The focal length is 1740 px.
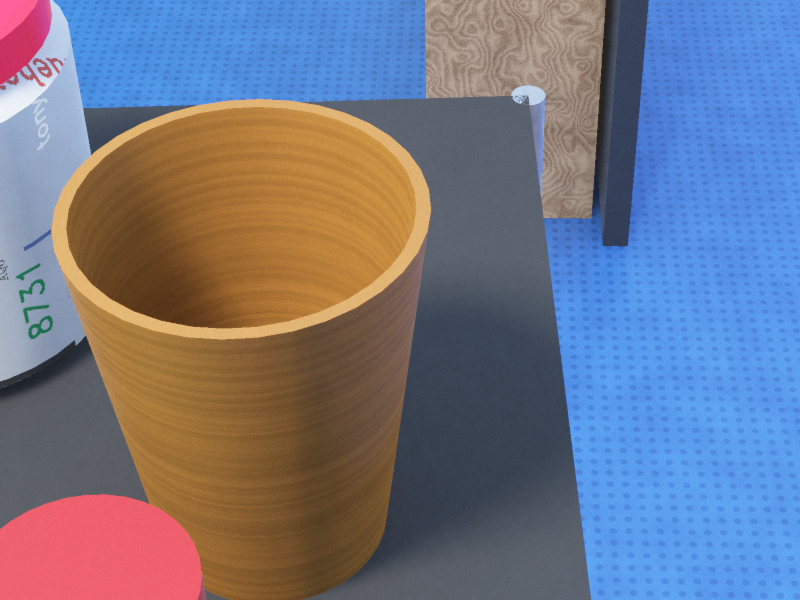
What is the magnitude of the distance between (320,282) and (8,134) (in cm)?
8.1

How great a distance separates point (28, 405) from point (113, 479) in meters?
0.037

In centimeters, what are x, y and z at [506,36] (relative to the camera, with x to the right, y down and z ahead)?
(14.7, -36.4, 240.8)

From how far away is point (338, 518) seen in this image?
0.388 meters

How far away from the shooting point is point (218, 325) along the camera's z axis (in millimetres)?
419

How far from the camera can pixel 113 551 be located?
8.70 inches

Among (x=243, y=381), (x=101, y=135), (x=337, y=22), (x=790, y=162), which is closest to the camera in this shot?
(x=243, y=381)

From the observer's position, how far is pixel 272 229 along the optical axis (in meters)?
0.407

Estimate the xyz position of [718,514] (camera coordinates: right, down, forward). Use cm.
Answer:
(40.0, 26.9, 218.6)

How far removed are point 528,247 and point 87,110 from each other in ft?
0.503

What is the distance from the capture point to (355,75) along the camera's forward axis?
9.570ft

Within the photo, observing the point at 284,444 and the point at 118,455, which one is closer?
the point at 284,444

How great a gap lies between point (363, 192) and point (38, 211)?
0.297 feet

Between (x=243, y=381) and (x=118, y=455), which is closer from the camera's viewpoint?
(x=243, y=381)

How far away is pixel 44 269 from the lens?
44.0 centimetres

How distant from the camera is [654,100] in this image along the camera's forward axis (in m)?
2.845

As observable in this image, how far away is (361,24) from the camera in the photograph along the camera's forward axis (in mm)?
3031

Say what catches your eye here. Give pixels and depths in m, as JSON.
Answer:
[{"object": "cup", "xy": [266, 399], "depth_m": 0.347}]
